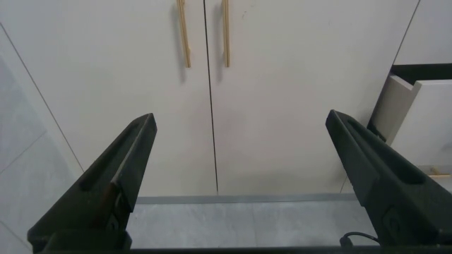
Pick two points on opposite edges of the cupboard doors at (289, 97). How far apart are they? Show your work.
Real span: about 39.1 cm
Endpoints: (212, 97), (377, 97)
Span in pixels = 377 - 212 = 165 px
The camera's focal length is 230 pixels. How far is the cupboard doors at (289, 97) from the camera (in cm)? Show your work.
Distance = focal length * real span / span in pixels = 230 * 39.1 / 165 = 54.5 cm
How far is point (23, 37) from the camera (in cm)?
43.7
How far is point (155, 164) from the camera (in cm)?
64.6
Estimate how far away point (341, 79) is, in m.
0.51
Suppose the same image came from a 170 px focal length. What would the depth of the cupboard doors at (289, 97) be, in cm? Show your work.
Distance = focal length * real span / span in pixels = 170 * 39.1 / 165 = 40.3 cm
